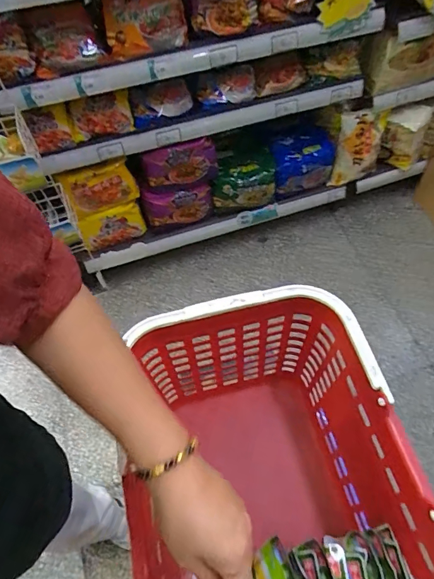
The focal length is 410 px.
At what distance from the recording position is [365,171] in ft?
4.321

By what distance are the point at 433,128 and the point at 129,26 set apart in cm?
99.9

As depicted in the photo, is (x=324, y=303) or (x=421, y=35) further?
(x=421, y=35)

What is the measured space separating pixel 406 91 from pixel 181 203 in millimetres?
742

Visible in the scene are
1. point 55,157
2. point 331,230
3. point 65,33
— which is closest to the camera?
point 65,33

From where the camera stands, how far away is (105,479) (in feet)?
3.542

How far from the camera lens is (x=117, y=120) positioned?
988mm

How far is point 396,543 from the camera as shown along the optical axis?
1.522ft

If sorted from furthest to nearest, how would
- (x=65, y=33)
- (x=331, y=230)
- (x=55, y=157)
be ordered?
(x=331, y=230) > (x=55, y=157) > (x=65, y=33)

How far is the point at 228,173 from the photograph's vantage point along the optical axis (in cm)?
119.2

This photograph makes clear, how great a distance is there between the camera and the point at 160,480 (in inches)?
11.99

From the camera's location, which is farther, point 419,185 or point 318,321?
point 419,185

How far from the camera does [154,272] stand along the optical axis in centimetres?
142.4

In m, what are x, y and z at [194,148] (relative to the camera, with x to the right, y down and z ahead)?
(-0.061, -0.383, 1.118)

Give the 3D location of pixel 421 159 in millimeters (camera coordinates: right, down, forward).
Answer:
(698, -442, 1404)

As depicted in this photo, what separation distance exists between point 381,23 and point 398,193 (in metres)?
0.594

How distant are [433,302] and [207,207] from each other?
790 mm

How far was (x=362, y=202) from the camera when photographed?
142.0 centimetres

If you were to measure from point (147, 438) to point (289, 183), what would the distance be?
43.42 inches

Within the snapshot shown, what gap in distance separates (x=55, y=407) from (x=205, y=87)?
971mm

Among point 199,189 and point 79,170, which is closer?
point 79,170

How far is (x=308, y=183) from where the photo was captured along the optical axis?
4.343ft

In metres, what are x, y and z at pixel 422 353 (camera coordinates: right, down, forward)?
(0.621, 0.194, 1.246)
